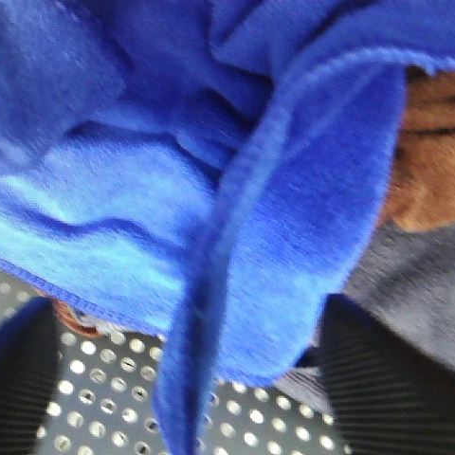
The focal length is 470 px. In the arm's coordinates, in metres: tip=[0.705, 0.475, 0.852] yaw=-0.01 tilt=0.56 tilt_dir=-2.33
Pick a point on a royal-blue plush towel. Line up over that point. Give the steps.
Royal-blue plush towel: pixel (171, 190)
Where the gripper would land: (227, 245)
Error right in the image ≈ -0.028 m
Error up in the image ≈ -0.003 m
Image right, in the arm's axes = (cos(yaw), sin(yaw)) = (cos(-0.01), sin(-0.01)) = (1.000, -0.010)
Image up, in the arm's axes = (-sin(yaw), cos(yaw)) = (0.010, 1.000)
Move = error right * image right + error up * image up = -0.028 * (1.000, -0.010) + (-0.003) * (0.010, 1.000) = (-0.028, -0.003) m
New position = tip + move = (0.705, 0.475) + (-0.028, -0.003) = (0.677, 0.472) m
Distance to move = sqrt((-0.028)^2 + (-0.003)^2) = 0.028 m
Lined up to begin with (within 0.02 m)? 0.028 >= 0.02, so no
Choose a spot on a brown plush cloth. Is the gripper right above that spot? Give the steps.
Brown plush cloth: pixel (440, 161)
Where the gripper would land: (227, 245)
Error right in the image ≈ 0.051 m
Error up in the image ≈ 0.025 m
Image right, in the arm's axes = (cos(yaw), sin(yaw)) = (cos(-0.01), sin(-0.01)) = (1.000, -0.010)
Image up, in the arm's axes = (-sin(yaw), cos(yaw)) = (0.010, 1.000)
Move = error right * image right + error up * image up = 0.051 * (1.000, -0.010) + 0.025 * (0.010, 1.000) = (0.051, 0.024) m
New position = tip + move = (0.705, 0.475) + (0.051, 0.024) = (0.756, 0.499) m
Distance to move = sqrt(0.051^2 + 0.024^2) = 0.056 m
Lined up (within 0.02 m)? 0.056 >= 0.02, so no
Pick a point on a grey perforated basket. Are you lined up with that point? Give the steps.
Grey perforated basket: pixel (104, 399)
Where the gripper would land: (227, 245)
Error right in the image ≈ -0.041 m
Error up in the image ≈ -0.099 m
Image right, in the arm's axes = (cos(yaw), sin(yaw)) = (cos(-0.01), sin(-0.01)) = (1.000, -0.010)
Image up, in the arm's axes = (-sin(yaw), cos(yaw)) = (0.010, 1.000)
Move = error right * image right + error up * image up = -0.041 * (1.000, -0.010) + (-0.099) * (0.010, 1.000) = (-0.042, -0.099) m
New position = tip + move = (0.705, 0.475) + (-0.042, -0.099) = (0.663, 0.376) m
Distance to move = sqrt((-0.042)^2 + (-0.099)^2) = 0.108 m
Lined up (within 0.02 m)? 0.108 >= 0.02, so no
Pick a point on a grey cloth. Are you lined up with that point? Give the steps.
Grey cloth: pixel (416, 285)
Where the gripper would land: (227, 245)
Error right in the image ≈ 0.058 m
Error up in the image ≈ -0.015 m
Image right, in the arm's axes = (cos(yaw), sin(yaw)) = (cos(-0.01), sin(-0.01)) = (1.000, -0.010)
Image up, in the arm's axes = (-sin(yaw), cos(yaw)) = (0.010, 1.000)
Move = error right * image right + error up * image up = 0.058 * (1.000, -0.010) + (-0.015) * (0.010, 1.000) = (0.058, -0.016) m
New position = tip + move = (0.705, 0.475) + (0.058, -0.016) = (0.763, 0.459) m
Distance to move = sqrt(0.058^2 + (-0.016)^2) = 0.060 m
Lined up (within 0.02 m)? 0.060 >= 0.02, so no
